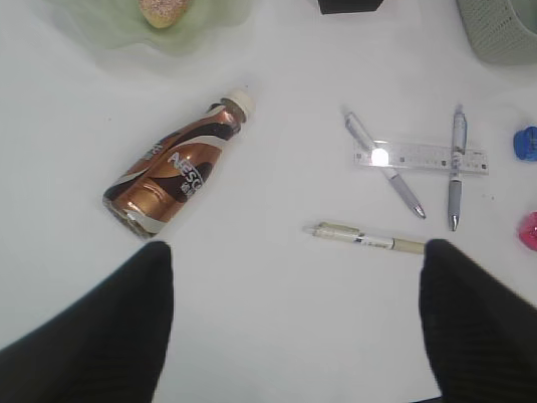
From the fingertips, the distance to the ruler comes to 44.1 cm.
